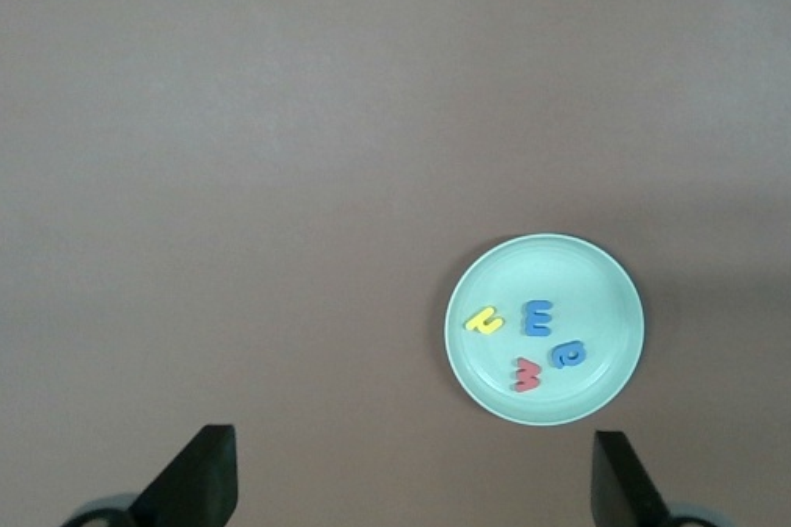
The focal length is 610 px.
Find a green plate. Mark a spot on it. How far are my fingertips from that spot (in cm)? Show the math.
Where the fingertips would meet: pixel (415, 461), depth ~ 16.4 cm
Green plate: pixel (544, 358), depth ~ 63.1 cm
Forward = object depth - fingertip depth = 63.1 - 16.4 = 46.7 cm
Right of the fingertips ~ 10.5 cm
Down from the fingertips ~ 7.0 cm
Straight-line distance = sqrt(forward**2 + right**2 + down**2) = sqrt(46.7**2 + 10.5**2 + 7.0**2) = 48.4 cm
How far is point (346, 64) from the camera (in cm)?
59.7
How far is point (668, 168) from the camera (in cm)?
61.0
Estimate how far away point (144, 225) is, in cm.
62.0
